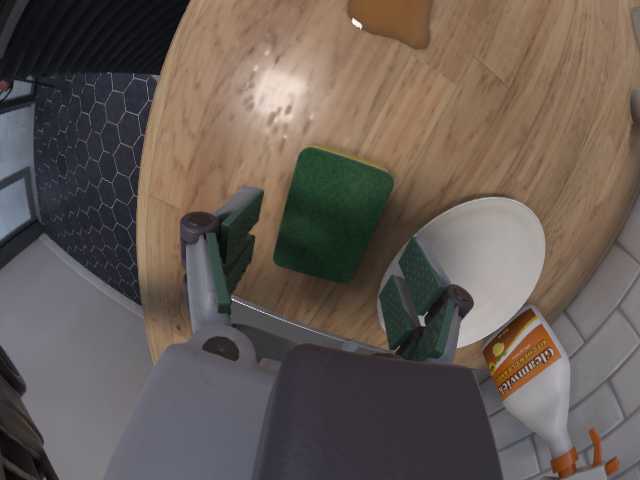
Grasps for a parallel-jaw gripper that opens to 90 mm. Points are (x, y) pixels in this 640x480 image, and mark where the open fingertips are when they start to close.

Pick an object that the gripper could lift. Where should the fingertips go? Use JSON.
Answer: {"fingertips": [[276, 195], [380, 227]]}

